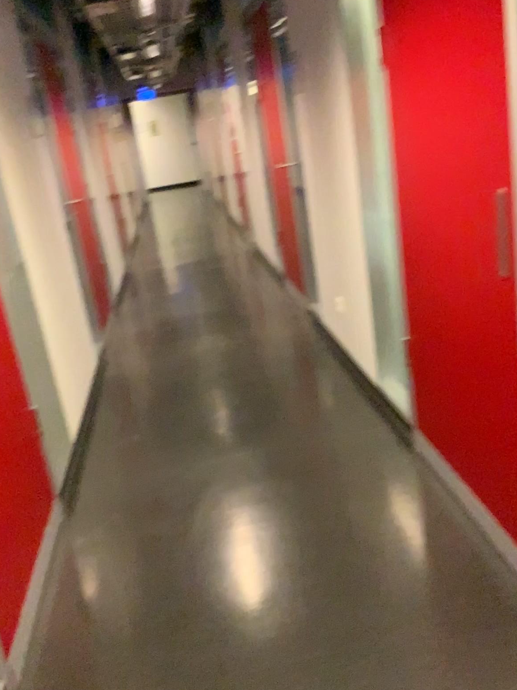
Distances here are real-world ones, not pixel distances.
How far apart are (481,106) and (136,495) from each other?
6.65 feet

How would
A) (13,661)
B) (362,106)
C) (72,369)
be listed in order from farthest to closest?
(72,369) > (362,106) > (13,661)

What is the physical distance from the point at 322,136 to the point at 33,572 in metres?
2.34

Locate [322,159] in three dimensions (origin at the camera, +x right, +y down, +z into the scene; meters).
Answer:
(0.32, -0.92, 3.56)

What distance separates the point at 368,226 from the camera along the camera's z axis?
3.15 m

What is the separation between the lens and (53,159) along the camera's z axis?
4732 millimetres

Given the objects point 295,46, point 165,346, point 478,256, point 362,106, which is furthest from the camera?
point 165,346

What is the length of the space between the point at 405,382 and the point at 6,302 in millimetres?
1710

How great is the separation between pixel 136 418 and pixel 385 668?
2.20 meters

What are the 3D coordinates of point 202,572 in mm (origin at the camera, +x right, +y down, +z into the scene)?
(-188, 763, 2388)

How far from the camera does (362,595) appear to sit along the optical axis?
7.07 feet

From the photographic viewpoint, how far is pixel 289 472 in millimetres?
2976

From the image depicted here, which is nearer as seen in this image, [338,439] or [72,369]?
[338,439]

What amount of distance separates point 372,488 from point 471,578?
2.11 feet

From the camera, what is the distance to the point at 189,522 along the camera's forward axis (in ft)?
8.90

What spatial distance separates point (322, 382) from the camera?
387 cm

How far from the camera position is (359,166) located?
3.12 metres

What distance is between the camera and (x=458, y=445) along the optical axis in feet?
7.75

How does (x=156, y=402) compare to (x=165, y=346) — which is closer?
(x=156, y=402)

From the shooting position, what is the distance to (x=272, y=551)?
2.44 metres

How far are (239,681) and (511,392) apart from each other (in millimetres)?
1050

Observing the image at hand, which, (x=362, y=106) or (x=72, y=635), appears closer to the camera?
(x=72, y=635)

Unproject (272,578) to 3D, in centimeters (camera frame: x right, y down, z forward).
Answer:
(4, 75, 230)
